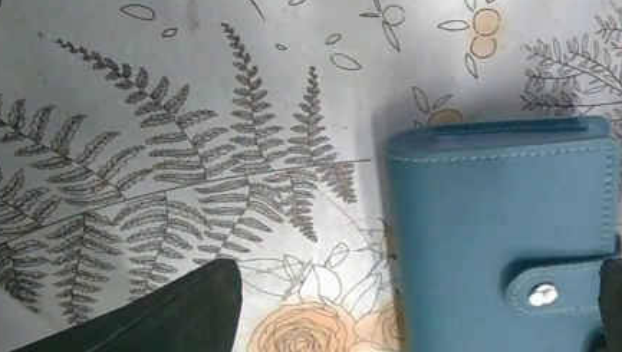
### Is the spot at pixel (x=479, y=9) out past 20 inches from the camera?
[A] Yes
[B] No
B

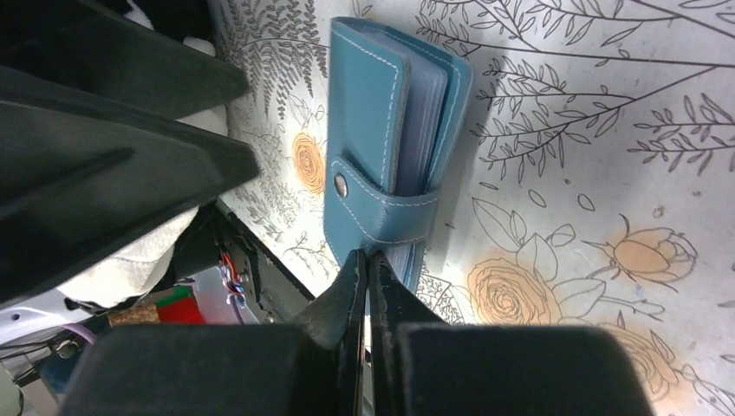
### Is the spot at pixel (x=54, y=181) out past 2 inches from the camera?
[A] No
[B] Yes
B

